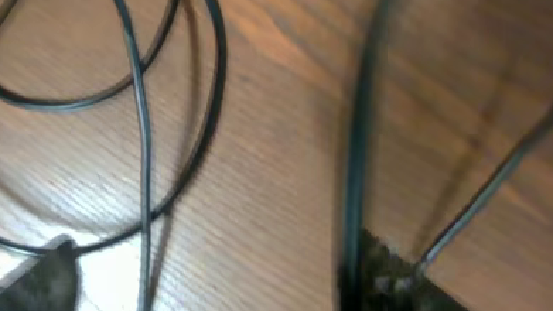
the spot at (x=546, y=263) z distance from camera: 0.246 m
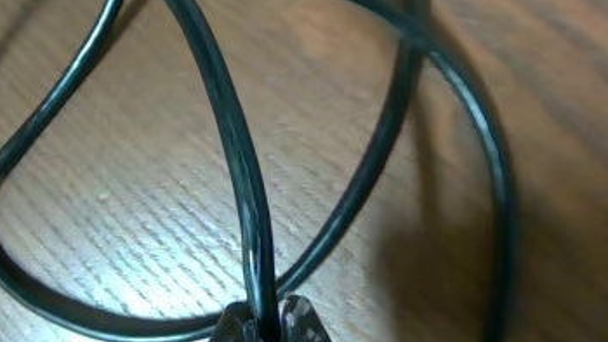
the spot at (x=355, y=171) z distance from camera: 0.138 m
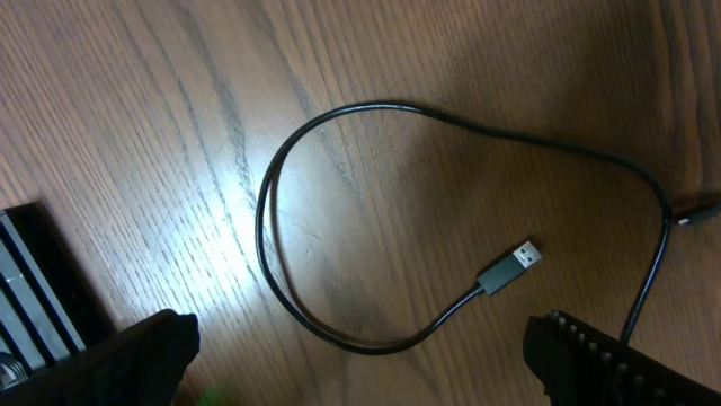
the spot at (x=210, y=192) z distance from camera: 0.238 m
